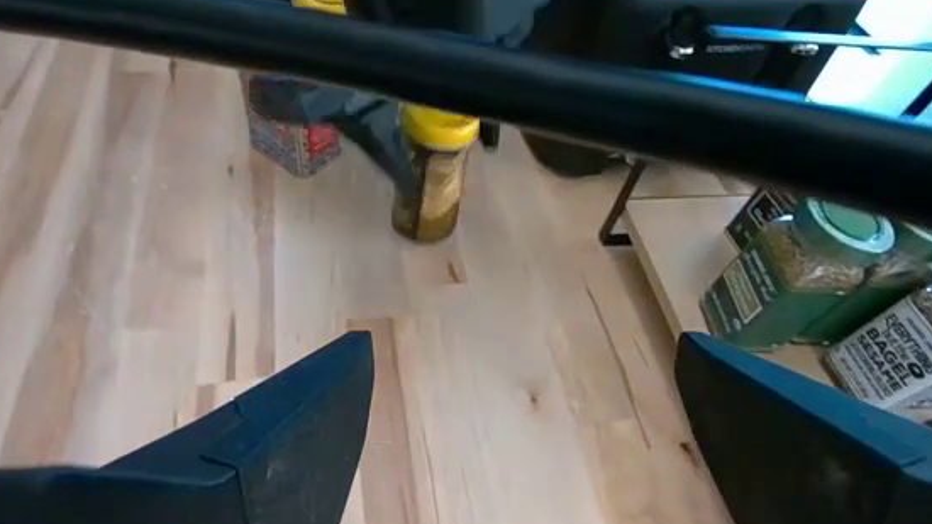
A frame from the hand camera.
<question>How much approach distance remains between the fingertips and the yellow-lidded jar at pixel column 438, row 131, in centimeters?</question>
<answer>approximately 23.5 centimeters</answer>
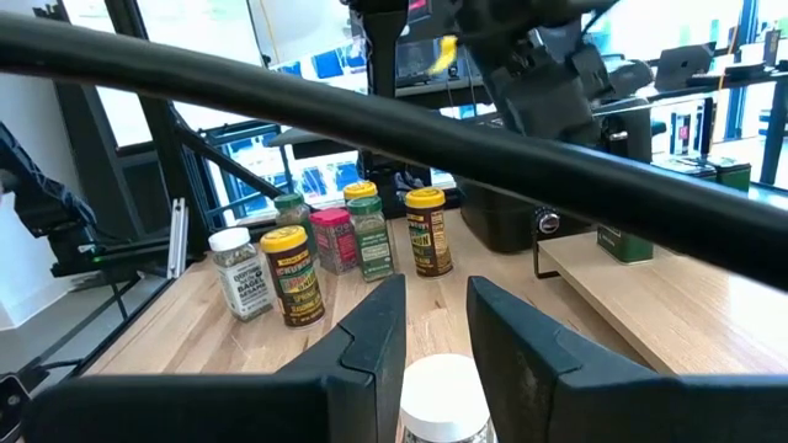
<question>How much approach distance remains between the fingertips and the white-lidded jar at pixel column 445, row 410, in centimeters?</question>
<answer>approximately 3.9 centimeters</answer>
